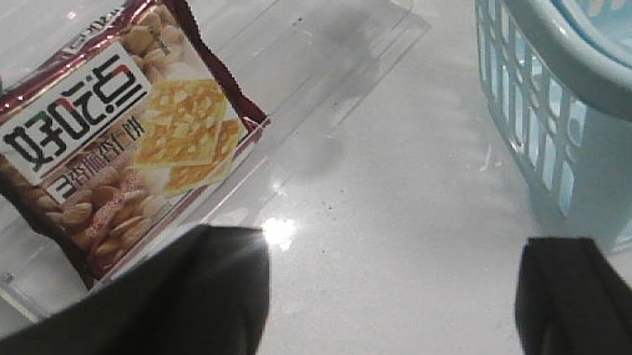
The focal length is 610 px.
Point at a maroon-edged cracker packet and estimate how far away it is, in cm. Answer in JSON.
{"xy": [132, 117], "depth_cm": 34.4}
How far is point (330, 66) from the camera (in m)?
0.484
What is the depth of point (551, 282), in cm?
9.7
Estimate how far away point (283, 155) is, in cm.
43.3
